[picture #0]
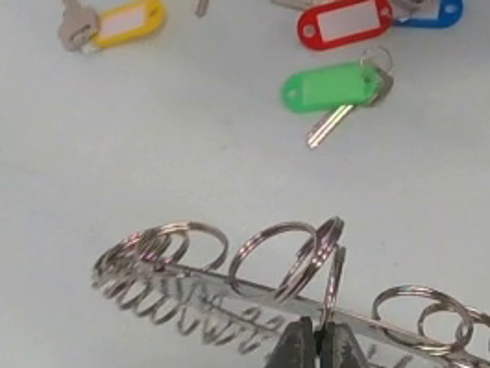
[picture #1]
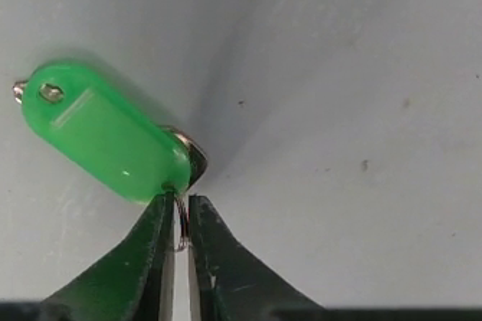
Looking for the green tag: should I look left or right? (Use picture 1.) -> Left.
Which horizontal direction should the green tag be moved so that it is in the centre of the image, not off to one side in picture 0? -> Left.
